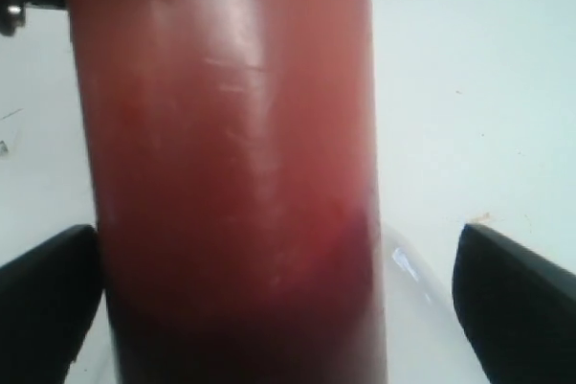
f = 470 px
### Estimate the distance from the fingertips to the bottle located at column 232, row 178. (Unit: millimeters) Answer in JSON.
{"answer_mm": 45}

